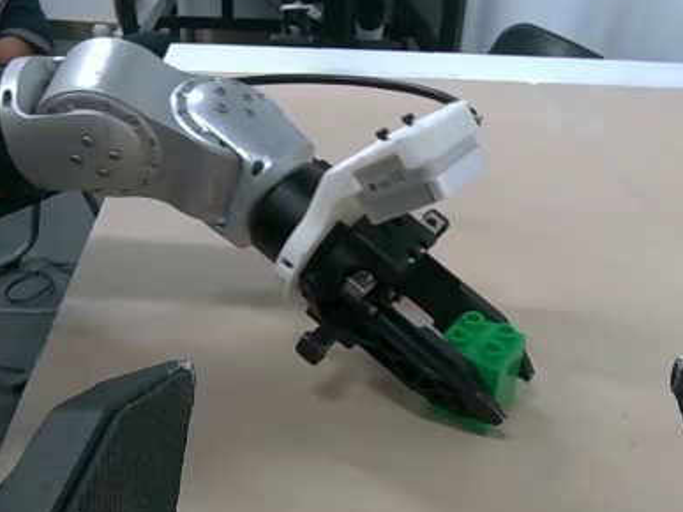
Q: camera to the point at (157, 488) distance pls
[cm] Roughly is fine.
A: 8 cm
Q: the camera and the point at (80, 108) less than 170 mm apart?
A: no
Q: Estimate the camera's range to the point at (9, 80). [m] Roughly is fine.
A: 0.30 m
